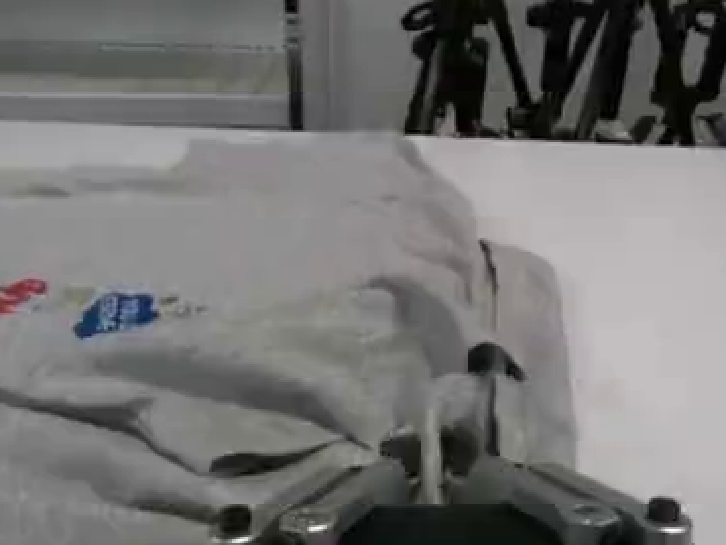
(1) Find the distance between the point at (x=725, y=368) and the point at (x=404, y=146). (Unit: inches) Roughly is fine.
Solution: Around 13 in.
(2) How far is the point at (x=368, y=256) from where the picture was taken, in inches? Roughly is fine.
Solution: 14 in from the camera.
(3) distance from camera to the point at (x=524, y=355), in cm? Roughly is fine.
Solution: It's about 27 cm away.
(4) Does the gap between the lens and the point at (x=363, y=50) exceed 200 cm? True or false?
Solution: false
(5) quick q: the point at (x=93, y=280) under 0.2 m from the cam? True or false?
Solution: false
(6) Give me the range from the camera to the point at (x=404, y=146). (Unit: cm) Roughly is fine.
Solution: Looks like 53 cm.
